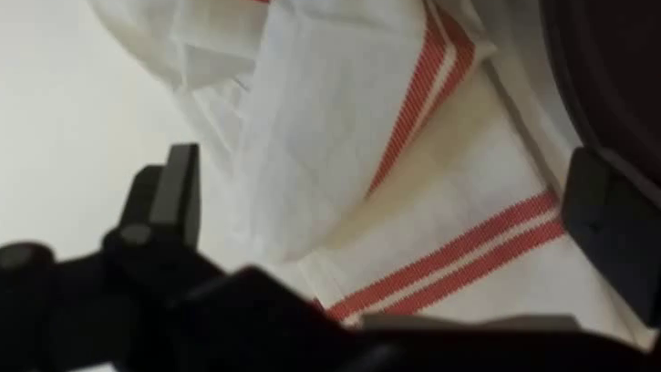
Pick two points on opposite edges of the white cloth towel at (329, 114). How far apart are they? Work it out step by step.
Physical span ~ 14.7 cm
Edges: (223, 187), (475, 16)
Span in pixels = sqrt((475 - 223)**2 + (187 - 16)**2) = 305 px
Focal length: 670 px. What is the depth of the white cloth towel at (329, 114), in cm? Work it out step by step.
Distance from the camera = focal length * physical span / span in pixels = 670 * 14.7 / 305 = 32.3 cm
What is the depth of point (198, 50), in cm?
31.7
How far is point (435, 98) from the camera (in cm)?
29.6
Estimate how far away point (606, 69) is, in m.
0.301
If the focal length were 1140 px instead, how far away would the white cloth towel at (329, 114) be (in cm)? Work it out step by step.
Distance from the camera = focal length * physical span / span in pixels = 1140 * 14.7 / 305 = 54.9 cm
